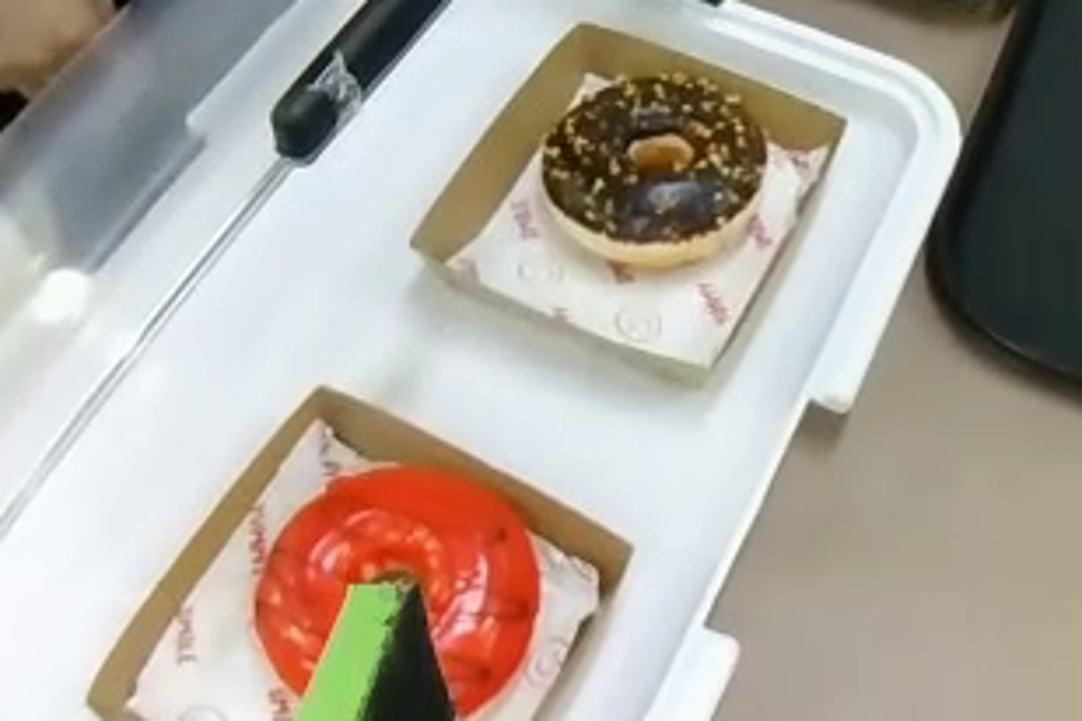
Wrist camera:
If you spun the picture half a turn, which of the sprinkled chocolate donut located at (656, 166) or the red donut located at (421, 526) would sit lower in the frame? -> The sprinkled chocolate donut
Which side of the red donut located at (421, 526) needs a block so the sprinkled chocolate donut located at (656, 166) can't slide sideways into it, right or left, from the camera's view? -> Right
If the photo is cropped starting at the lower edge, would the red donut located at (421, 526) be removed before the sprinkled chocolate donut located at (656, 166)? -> Yes
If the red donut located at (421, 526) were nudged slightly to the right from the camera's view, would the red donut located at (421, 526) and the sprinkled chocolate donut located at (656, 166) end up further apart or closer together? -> Closer together
